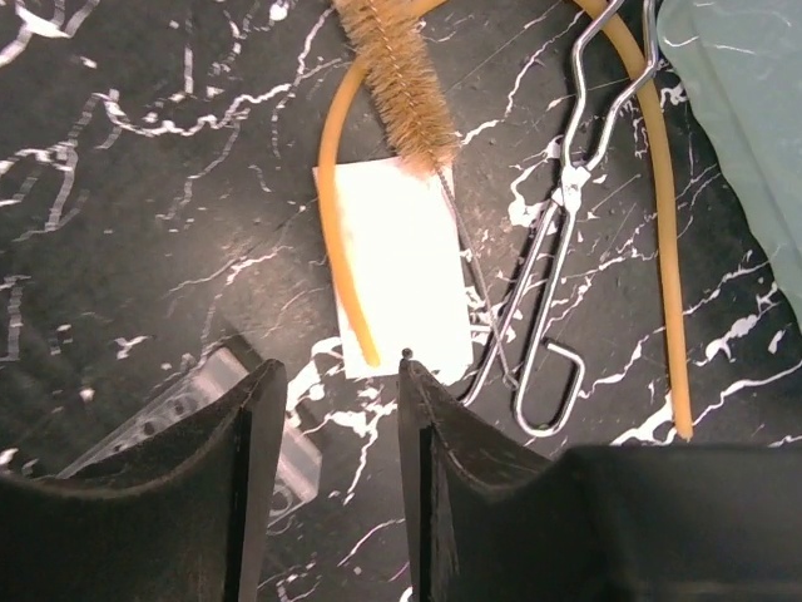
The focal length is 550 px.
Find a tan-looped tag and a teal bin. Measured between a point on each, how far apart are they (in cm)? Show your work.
Tan-looped tag: pixel (399, 270), depth ≈ 24.5 cm
Teal bin: pixel (800, 151), depth ≈ 23.3 cm
Difference in the image plane ≈ 18.1 cm
Depth difference = 24.5 - 23.3 = 1.2 cm
Total distance = √(difference in the image plane² + depth difference²) = √(18.1² + 1.2²) = 18.1 cm
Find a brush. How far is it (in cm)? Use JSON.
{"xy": [399, 75], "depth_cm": 20.4}
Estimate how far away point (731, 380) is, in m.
0.267
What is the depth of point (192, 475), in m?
0.072
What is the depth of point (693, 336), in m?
0.261
